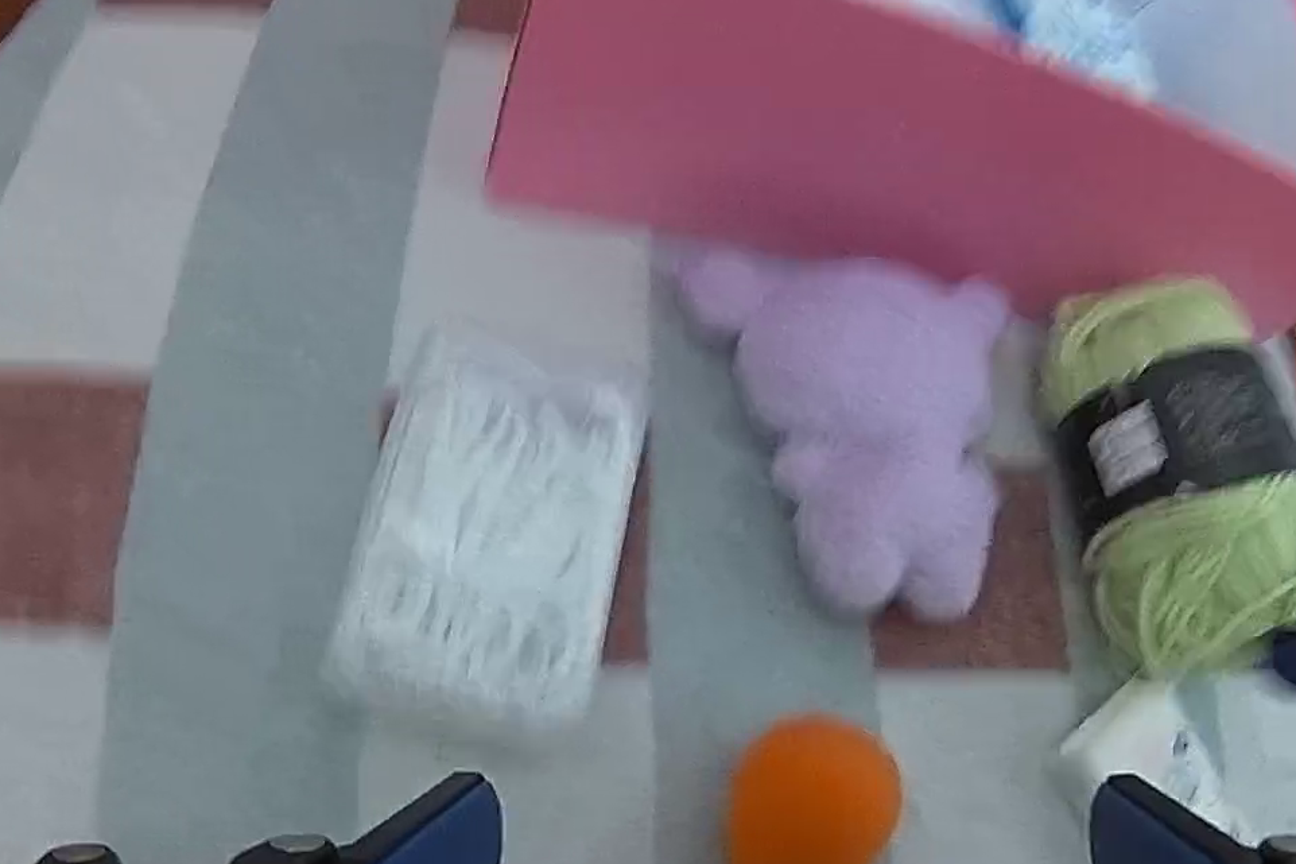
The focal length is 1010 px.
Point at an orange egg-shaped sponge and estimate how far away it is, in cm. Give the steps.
Pixel: (813, 818)
Opposite edges: (721, 824), (900, 824)
Apparent size = 900 - 721 = 179 px
Real size: about 4.3 cm
Distance from the camera = focal length * real size / apparent size = 1010 * 4.3 / 179 = 24.3 cm
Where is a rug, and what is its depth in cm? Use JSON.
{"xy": [146, 395], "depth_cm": 21.7}
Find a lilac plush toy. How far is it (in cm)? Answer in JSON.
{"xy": [873, 427], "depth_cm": 25.8}
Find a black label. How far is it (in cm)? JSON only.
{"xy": [1188, 475], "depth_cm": 26.6}
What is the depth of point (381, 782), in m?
0.215
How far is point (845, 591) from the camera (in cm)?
25.4
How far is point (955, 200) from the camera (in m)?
0.273
